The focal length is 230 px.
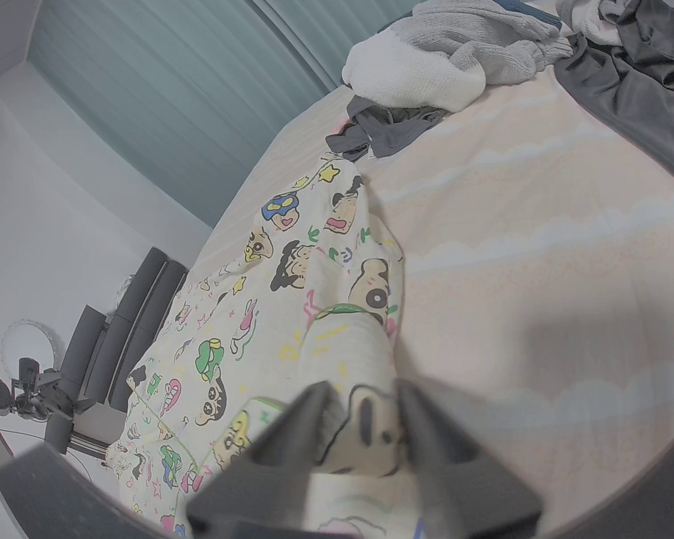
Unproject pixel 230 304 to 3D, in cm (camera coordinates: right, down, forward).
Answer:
(-11.6, 3.8, 23.9)

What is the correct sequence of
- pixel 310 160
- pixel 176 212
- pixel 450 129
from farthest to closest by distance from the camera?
pixel 176 212 → pixel 310 160 → pixel 450 129

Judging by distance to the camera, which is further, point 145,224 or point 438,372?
point 145,224

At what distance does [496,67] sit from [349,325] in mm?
282

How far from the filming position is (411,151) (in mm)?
196

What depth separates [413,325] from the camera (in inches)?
4.27

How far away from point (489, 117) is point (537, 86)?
0.076 metres

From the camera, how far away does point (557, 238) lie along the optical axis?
3.20 inches

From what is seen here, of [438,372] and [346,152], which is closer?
[438,372]

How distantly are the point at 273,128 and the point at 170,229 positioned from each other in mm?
1229

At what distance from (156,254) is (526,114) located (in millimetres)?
2193

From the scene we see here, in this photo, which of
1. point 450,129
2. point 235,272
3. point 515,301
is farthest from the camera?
point 235,272

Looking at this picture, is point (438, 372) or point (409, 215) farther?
point (409, 215)

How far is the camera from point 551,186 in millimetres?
93

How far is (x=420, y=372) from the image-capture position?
3.73 inches

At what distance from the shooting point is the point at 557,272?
7.6cm

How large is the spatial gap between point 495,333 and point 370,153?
231 mm

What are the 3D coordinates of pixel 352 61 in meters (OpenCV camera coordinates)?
(0.015, -0.257, 0.222)

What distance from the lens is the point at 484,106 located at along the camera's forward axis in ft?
0.548

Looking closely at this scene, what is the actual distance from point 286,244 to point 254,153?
1.580 m

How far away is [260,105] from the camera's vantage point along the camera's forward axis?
1.173 m

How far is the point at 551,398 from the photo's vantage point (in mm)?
56

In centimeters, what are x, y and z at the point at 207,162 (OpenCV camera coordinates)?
(-98.9, -79.0, 152.1)
